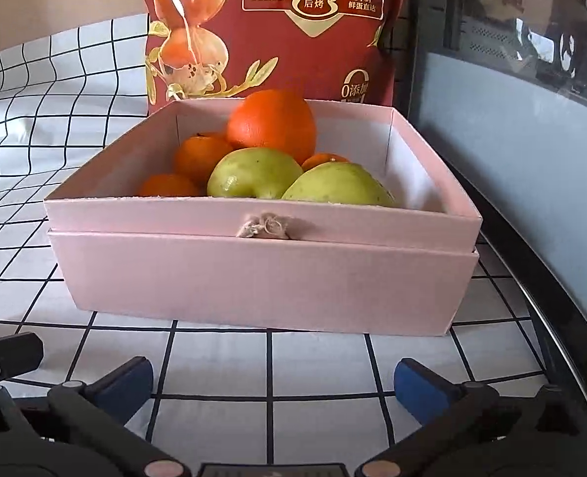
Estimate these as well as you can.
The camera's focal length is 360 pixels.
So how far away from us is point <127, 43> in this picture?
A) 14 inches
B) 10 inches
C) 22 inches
A)
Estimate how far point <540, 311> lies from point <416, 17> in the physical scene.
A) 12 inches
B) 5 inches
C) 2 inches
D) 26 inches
A)
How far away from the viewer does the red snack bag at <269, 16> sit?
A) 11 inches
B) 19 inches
A)
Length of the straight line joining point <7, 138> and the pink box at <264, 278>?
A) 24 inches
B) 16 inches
B)
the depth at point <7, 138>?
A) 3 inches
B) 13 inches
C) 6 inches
B)
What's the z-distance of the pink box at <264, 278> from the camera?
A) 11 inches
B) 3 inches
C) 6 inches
C)
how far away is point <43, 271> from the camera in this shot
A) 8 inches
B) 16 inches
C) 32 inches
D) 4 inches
A)
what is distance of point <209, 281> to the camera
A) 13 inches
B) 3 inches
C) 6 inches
C)
